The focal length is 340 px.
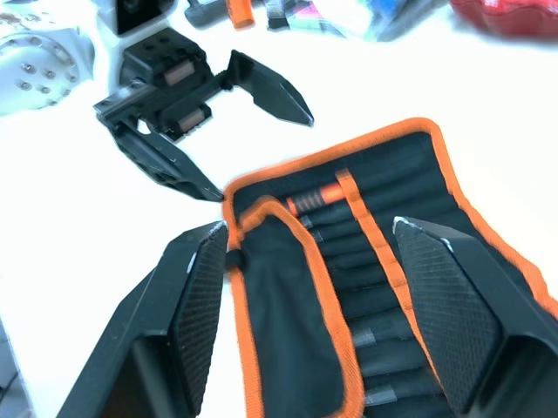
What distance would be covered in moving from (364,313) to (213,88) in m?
0.171

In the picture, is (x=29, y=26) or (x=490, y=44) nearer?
(x=29, y=26)

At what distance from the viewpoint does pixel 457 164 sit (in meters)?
0.253

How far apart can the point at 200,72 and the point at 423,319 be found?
0.639 feet

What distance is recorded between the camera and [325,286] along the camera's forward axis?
0.208m

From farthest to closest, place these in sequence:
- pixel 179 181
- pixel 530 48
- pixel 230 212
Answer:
pixel 530 48 → pixel 230 212 → pixel 179 181

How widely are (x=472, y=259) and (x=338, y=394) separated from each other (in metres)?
0.130

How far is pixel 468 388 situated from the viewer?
0.213 ft

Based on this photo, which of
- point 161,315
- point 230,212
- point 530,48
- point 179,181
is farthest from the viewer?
point 530,48

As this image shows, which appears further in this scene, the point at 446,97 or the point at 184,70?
the point at 446,97

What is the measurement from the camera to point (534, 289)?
0.558 feet

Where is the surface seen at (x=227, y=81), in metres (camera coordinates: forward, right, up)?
(0.240, -0.036, 0.089)

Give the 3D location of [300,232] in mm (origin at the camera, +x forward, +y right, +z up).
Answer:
(233, 15, -18)

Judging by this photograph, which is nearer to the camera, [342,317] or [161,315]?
[161,315]

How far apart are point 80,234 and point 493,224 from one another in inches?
12.38

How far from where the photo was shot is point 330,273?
0.697ft

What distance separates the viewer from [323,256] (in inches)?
8.71

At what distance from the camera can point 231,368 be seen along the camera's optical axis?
0.621 feet

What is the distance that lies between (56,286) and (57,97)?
139 mm

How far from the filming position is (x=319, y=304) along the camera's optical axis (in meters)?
0.202

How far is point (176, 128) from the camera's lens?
212 mm

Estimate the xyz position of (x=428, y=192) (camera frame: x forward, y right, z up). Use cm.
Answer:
(23.7, 10.4, 1.0)
